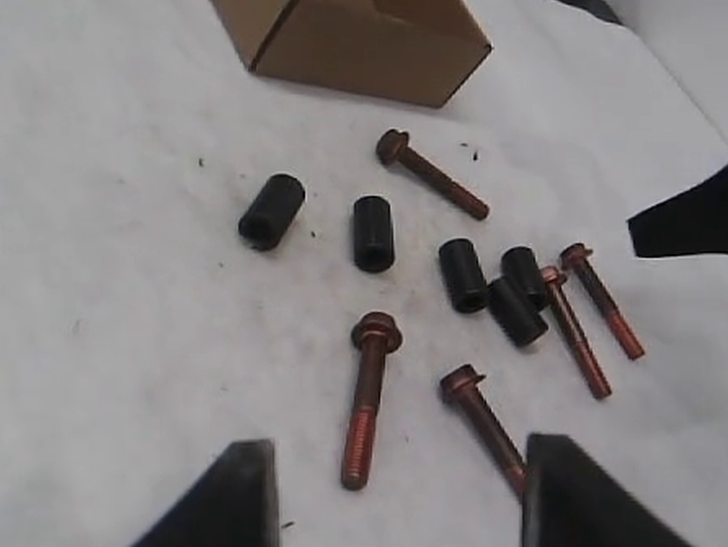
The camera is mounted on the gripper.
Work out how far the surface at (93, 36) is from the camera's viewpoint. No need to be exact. 0.34 meters
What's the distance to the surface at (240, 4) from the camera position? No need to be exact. 0.39 meters
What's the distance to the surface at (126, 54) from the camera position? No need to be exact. 0.35 meters
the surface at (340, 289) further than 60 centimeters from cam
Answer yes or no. No
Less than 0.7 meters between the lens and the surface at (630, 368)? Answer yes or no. Yes
